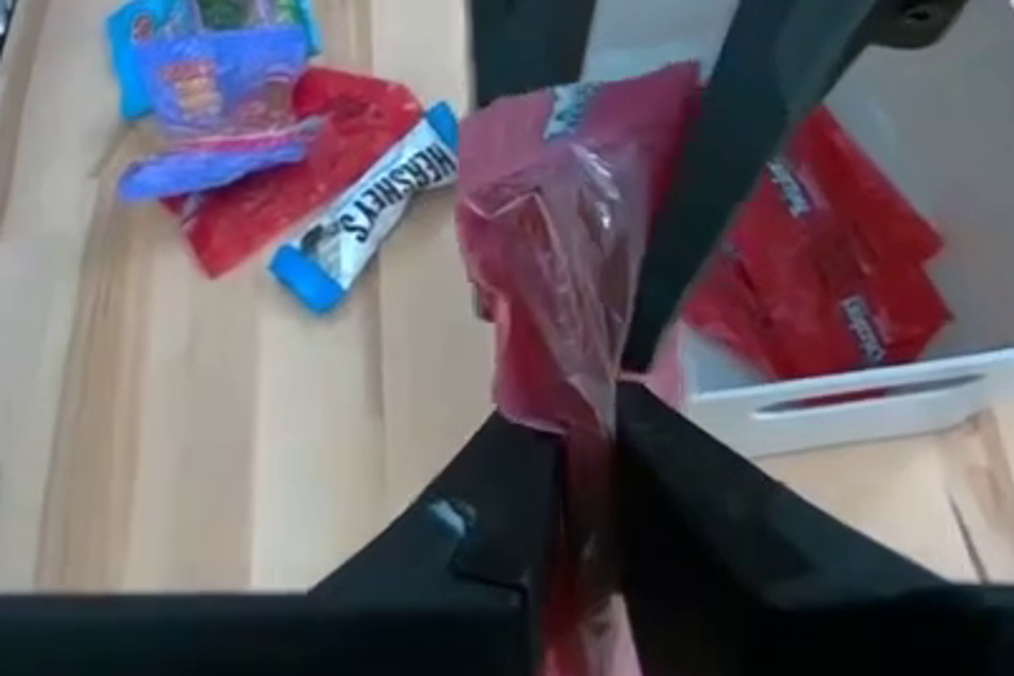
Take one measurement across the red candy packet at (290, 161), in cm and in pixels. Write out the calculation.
Real span ≈ 10.5 cm
Edge pixels: (192, 251), (379, 81)
Span in the image = √((379 - 192)² + (251 - 81)²) = 253 px
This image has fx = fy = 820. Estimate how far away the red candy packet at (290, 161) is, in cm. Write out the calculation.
Distance = focal length × real span / span in the image = 820 × 10.5 / 253 = 34.0 cm
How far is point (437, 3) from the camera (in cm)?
38.0
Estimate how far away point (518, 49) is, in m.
0.110
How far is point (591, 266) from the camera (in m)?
0.096
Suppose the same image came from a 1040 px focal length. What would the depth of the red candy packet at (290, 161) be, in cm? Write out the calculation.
Distance = focal length × real span / span in the image = 1040 × 10.5 / 253 = 43.2 cm
